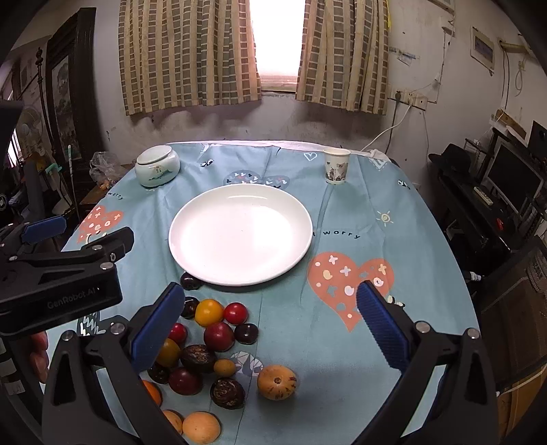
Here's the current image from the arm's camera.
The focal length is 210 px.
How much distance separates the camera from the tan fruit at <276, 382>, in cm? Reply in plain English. Relative to the camera, the tan fruit at <276, 382> sits at a depth of 18.6 centimeters.
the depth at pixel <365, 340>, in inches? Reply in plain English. From the lens, pixel <365, 340> is about 9.5 inches away.
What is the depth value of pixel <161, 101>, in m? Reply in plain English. The estimated depth of pixel <161, 101> from the camera is 0.963 meters.
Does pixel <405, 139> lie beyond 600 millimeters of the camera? Yes
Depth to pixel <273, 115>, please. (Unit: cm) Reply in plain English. Relative to the camera, pixel <273, 115> sits at a depth of 106.0 centimeters.
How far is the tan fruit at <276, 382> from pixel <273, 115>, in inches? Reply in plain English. From the tan fruit at <276, 382> to pixel <273, 115> it is 46.1 inches.
